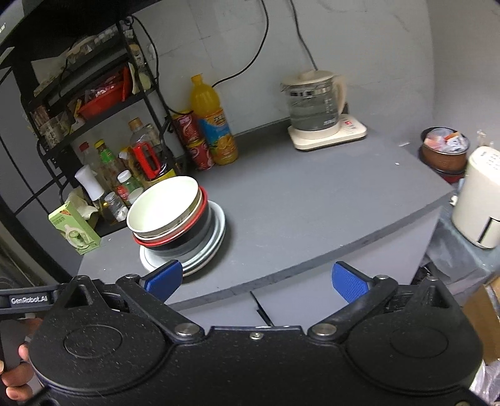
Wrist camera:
Input: Could you work out the distance between the green box at (75, 230) and the black rack at (112, 55)?
1. 38.2 inches
2. 19.4 inches
Output: 2.
Input: Ranking the orange juice bottle and the red bowl at (203, 206) by distance from the camera, which comes out farther?
1. the orange juice bottle
2. the red bowl
Output: 1.
Input: Quick check: width of the orange juice bottle?
1. 4.4 inches
2. 6.7 inches
3. 2.9 inches
Output: 3.
Input: Say the depth of the green box.
1. 19.5 inches
2. 9.2 inches
Output: 1.
Input: If I'm looking through this camera, how far away is the black rack at (112, 55)?
1. 5.6 inches
2. 17.2 inches
3. 8.1 inches
4. 11.8 inches
Output: 2.
Input: How far off is the red bowl at (203, 206) from the orange juice bottle at (205, 103)?
1. 25.3 inches
2. 13.5 inches
Output: 2.
